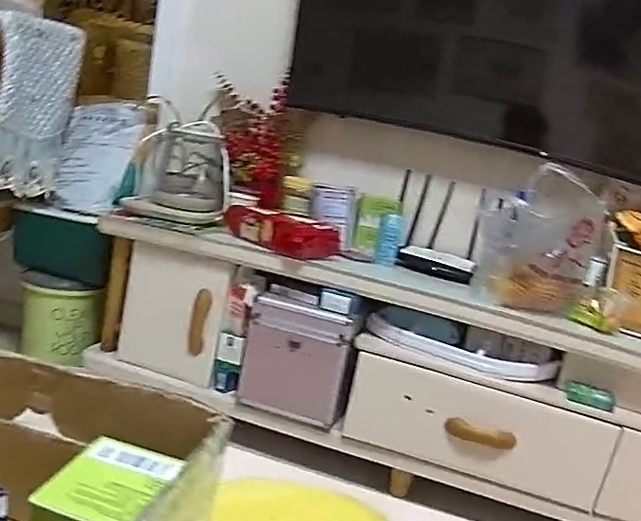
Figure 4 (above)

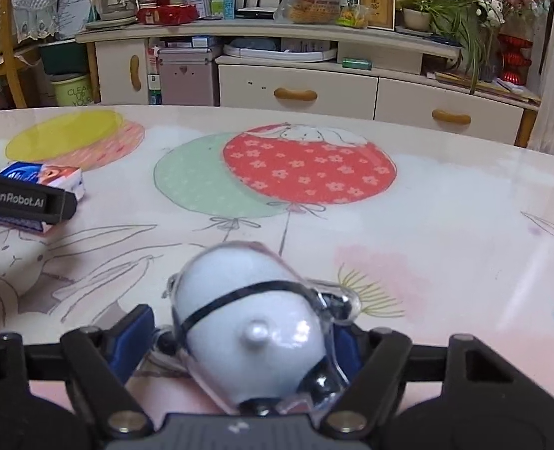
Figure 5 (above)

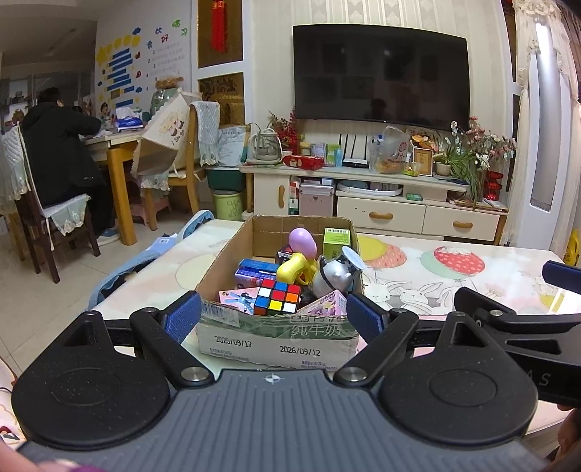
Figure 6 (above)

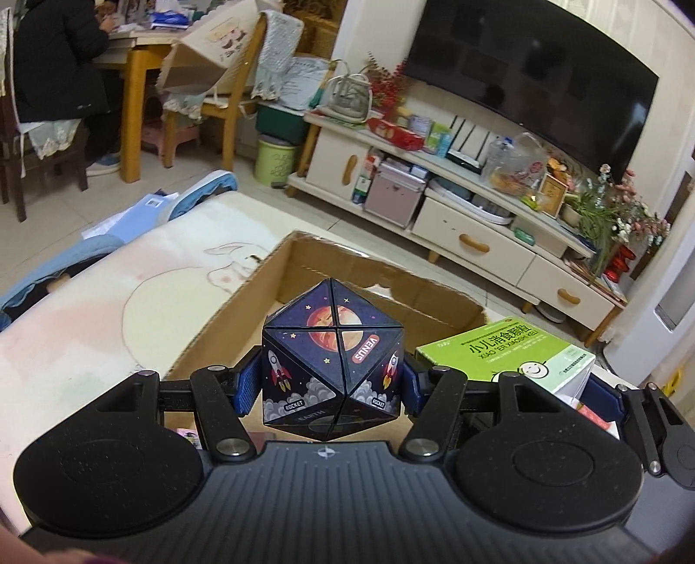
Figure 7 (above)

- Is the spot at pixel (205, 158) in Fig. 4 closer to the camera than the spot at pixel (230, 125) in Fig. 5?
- no
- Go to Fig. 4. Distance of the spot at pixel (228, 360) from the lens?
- ~1.4 m
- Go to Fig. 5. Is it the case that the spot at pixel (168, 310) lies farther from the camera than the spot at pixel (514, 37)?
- no
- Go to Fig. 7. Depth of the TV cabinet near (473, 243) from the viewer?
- ~1.2 m
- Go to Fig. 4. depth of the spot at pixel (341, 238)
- ~1.4 m
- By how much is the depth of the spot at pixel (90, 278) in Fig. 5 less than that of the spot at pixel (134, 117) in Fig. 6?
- 1.1 m
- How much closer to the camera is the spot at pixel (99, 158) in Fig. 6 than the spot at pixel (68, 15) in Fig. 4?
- 0.5 m
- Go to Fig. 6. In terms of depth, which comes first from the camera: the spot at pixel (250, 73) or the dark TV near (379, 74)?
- the dark TV near (379, 74)
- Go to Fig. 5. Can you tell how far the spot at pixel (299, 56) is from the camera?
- ~1.1 m
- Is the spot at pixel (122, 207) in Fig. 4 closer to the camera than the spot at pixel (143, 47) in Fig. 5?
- no
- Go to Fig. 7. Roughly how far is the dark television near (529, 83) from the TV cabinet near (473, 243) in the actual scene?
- ~0.8 m
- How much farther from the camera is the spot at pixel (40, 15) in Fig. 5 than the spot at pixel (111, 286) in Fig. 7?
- 0.8 m
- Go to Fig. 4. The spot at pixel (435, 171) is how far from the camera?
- ~1.5 m
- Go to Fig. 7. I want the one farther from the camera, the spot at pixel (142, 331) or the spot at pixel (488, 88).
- the spot at pixel (488, 88)
